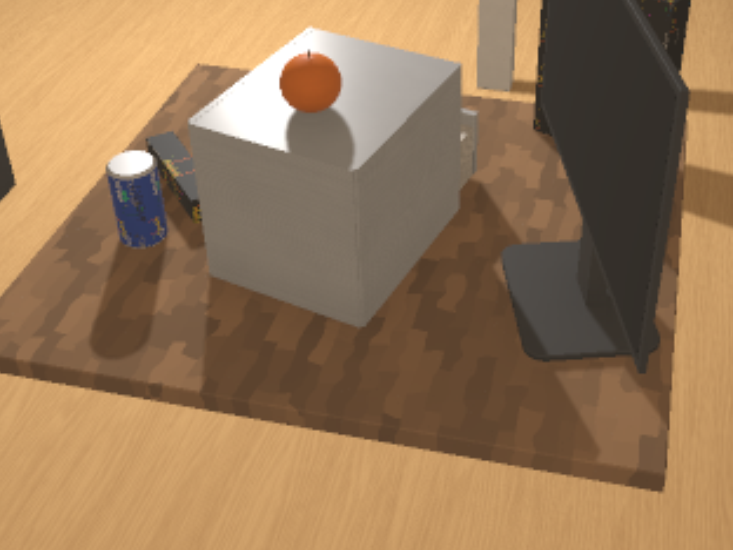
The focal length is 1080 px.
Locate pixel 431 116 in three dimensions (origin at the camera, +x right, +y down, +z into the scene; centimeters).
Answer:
(8.1, -20.1, 135.5)

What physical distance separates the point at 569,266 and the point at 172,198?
58.5 centimetres

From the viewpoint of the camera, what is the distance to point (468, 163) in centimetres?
156.9

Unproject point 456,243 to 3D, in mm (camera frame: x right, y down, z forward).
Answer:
(124, -44, 1487)

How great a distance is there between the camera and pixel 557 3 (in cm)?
134.3

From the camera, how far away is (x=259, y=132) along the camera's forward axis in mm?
1279

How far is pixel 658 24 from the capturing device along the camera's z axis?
1447mm

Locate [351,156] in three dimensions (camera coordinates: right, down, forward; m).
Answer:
(-0.018, -0.136, 1.234)

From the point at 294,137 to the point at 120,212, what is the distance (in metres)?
0.322

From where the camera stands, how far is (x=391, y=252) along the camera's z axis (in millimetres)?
1370

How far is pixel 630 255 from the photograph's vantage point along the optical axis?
1.089 m

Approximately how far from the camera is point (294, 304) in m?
1.400

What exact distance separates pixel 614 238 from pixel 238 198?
18.32 inches

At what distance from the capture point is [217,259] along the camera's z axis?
1426 mm

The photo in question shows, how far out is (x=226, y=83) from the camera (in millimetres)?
1848

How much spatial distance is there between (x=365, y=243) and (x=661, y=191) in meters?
0.424
